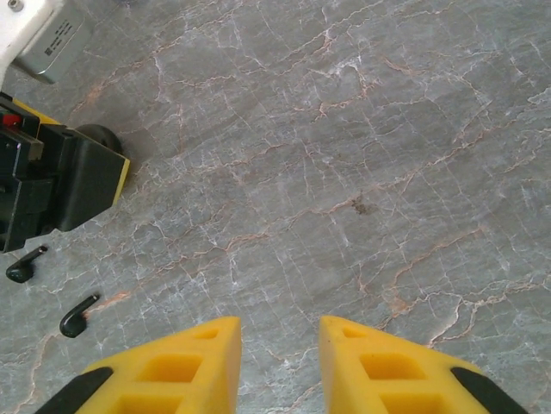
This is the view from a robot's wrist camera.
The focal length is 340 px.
Camera-to-pixel 136,75 range?
Answer:
roughly 10.8 inches
Estimate the distance from the camera to pixel 428,53.
Answer:
roughly 8.9 inches
Next: pixel 58,244 or pixel 501,271, which is closer to the camera?
Answer:
pixel 501,271
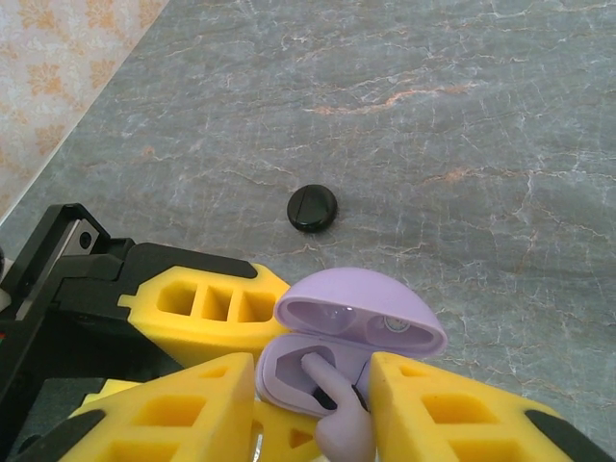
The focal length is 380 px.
Camera-to-pixel 599,27 range?
Answer:
roughly 14.0 inches
Estimate the distance from the camera to pixel 365,243.
Answer:
roughly 13.7 inches
Next: pixel 206,402 or pixel 125,160, which is closer to the camera?
Answer:
pixel 206,402
